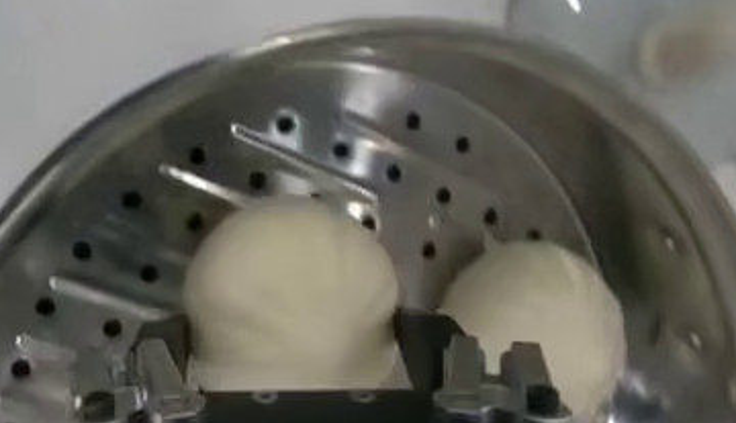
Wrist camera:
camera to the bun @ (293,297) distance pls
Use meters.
0.212 m
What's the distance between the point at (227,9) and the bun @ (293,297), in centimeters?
23.6 cm
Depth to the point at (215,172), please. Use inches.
9.5 in
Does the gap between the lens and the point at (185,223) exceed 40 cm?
no
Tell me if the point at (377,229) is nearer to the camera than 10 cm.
no
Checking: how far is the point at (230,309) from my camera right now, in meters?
0.209 m
